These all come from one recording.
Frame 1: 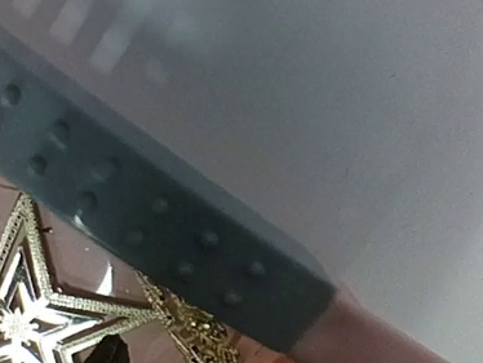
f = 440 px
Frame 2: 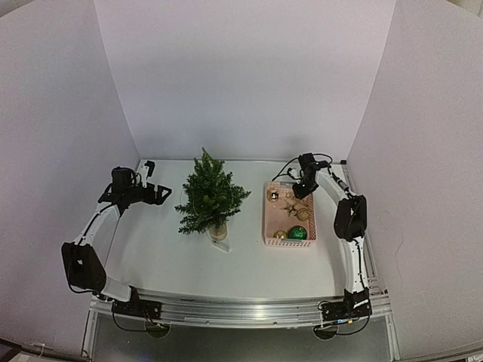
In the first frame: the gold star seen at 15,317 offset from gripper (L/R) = 66 millimeters left.
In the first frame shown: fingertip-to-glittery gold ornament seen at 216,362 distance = 43 millimeters.
